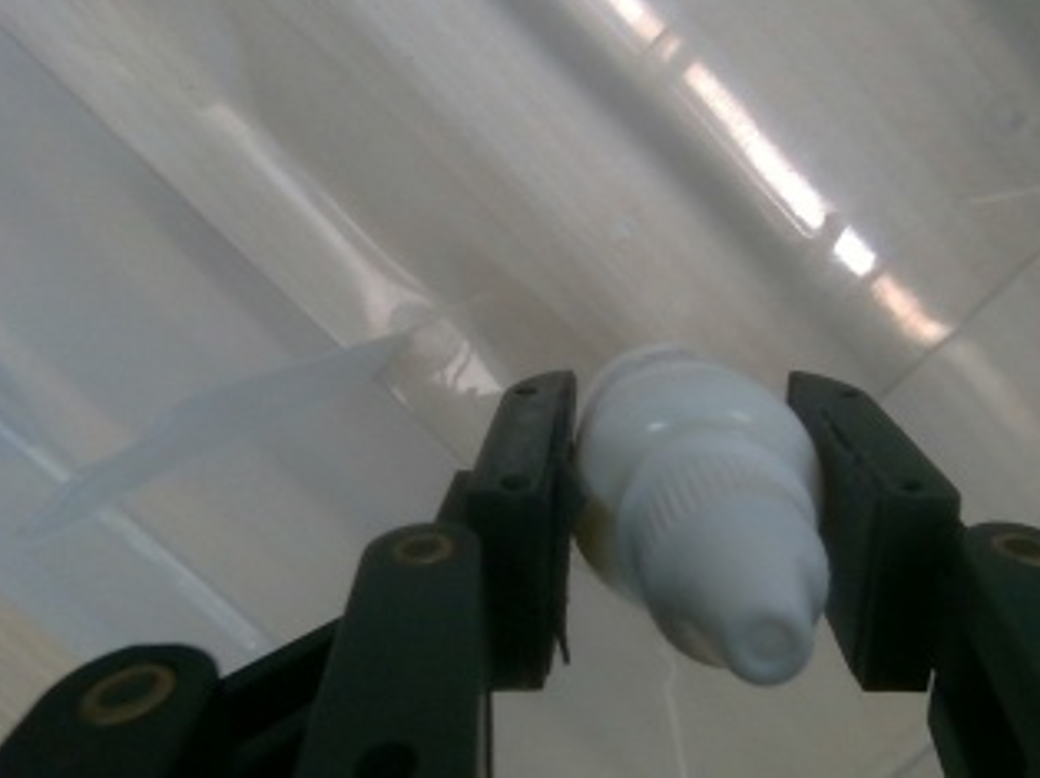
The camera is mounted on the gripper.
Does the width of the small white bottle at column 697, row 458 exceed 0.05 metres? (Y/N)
N.
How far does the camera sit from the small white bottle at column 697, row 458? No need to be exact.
Its depth is about 8 centimetres.
